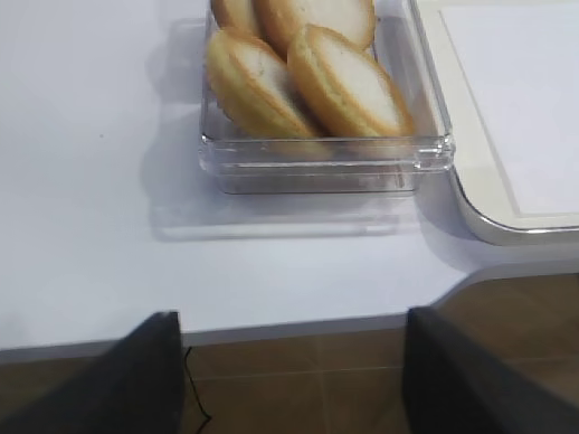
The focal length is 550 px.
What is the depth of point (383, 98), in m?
0.316
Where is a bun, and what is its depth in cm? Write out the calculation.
Pixel: (348, 90)
Opposite edges: (303, 29), (383, 136)
Size in the image = sqrt((383 - 303)**2 + (136 - 29)**2) = 134 px
True size ~ 7.2 cm
Depth = focal length * true size / size in the image = 550 * 7.2 / 134 = 29.6 cm
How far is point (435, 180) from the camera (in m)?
0.331
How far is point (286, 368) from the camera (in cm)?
116.9
